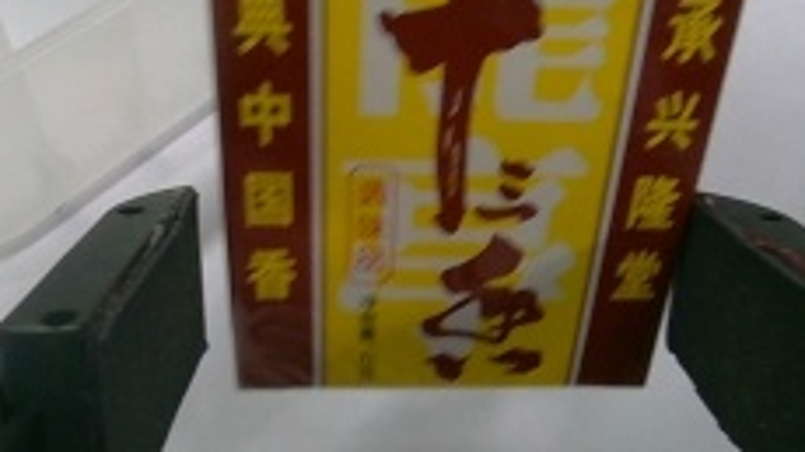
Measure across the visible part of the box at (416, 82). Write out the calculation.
Physical span ≈ 5.1 cm
Opposite edges: (218, 82), (719, 82)
Span in the image = 719 − 218 = 501 px
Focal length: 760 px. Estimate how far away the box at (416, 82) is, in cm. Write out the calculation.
Distance from the camera = focal length × physical span / span in the image = 760 × 5.1 / 501 = 7.7 cm
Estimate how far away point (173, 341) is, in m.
0.084
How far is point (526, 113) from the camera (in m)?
0.079
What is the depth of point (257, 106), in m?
0.077
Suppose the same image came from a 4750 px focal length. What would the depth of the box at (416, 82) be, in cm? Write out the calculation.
Distance from the camera = focal length × physical span / span in the image = 4750 × 5.1 / 501 = 48.4 cm
